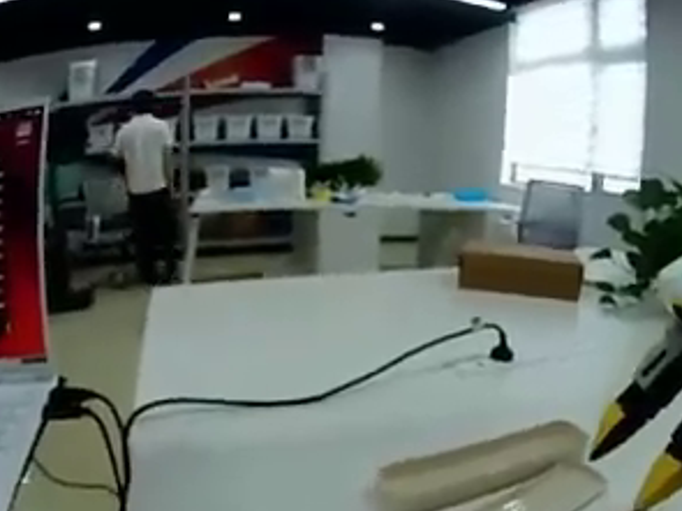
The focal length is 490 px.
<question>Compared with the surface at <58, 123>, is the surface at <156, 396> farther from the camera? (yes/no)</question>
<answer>No</answer>
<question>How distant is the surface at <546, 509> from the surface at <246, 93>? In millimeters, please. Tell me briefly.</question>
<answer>Close to 5541 millimeters.</answer>
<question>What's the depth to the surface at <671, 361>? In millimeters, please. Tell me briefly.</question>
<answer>Approximately 292 millimeters.</answer>
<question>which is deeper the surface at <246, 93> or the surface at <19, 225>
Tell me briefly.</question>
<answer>The surface at <246, 93> is deeper.</answer>
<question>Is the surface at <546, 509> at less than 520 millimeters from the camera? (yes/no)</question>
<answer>Yes</answer>
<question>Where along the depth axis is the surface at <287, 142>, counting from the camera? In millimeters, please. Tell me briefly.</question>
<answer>Maybe 5524 millimeters.</answer>
